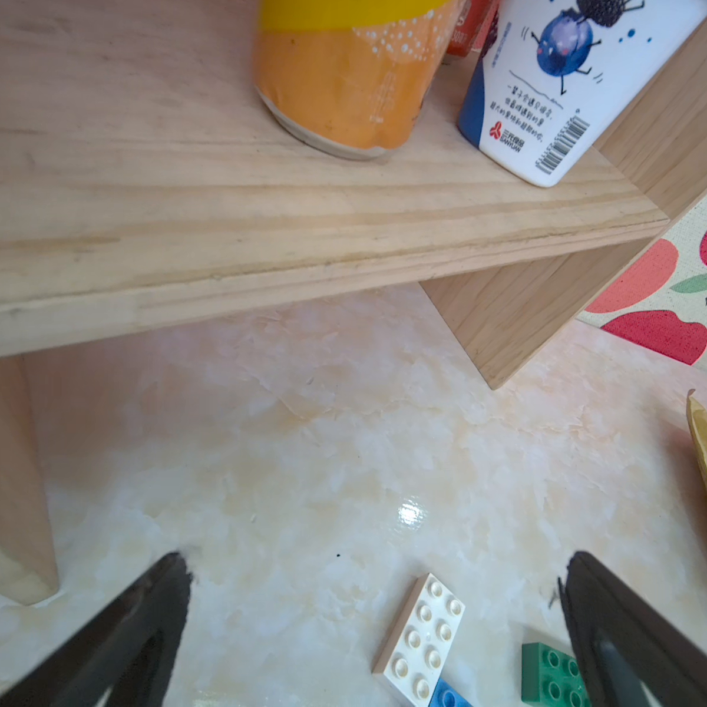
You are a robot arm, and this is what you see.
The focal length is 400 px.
Pulling the green brick @ x=549, y=679 toward the side edge of the photo it's farthest from: left or right? -> left
Printed on a clear overhead transparency and flipped over, which side of the orange can @ x=346, y=57 would the green brick @ x=549, y=679 show up on, left or right? -> left
First claim: the green brick @ x=549, y=679 is closer to the camera than the orange can @ x=346, y=57. Second claim: the orange can @ x=346, y=57 is closer to the camera than the green brick @ x=549, y=679. Which should be accepted, the second claim or the first claim? -> the second claim
